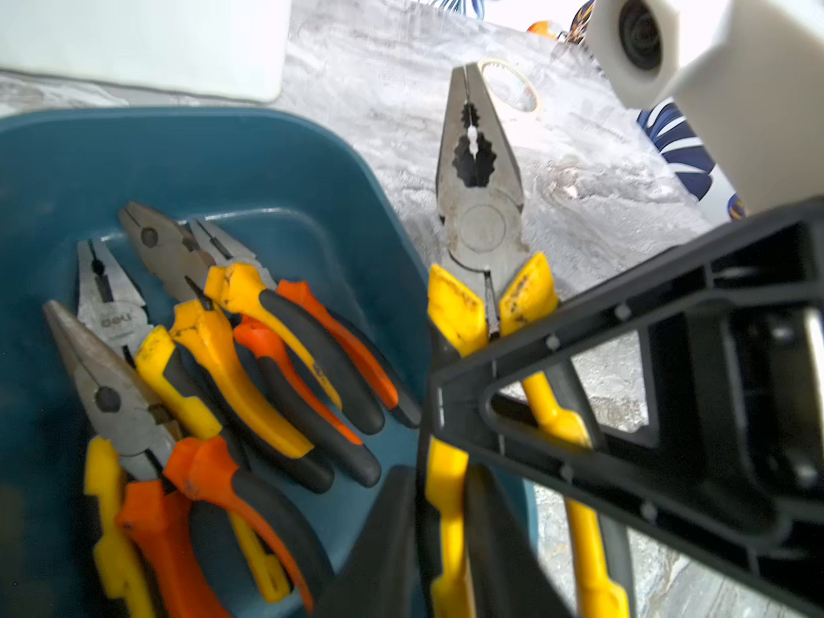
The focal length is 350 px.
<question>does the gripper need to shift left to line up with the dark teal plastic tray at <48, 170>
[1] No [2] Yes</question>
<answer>[2] Yes</answer>
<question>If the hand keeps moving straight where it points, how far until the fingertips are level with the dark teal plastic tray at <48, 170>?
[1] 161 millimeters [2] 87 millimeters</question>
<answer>[2] 87 millimeters</answer>
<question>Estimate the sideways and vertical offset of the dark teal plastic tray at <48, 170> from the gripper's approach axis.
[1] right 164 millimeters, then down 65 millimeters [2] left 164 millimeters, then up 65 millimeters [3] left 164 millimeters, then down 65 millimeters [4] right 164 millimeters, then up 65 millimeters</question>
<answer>[2] left 164 millimeters, then up 65 millimeters</answer>
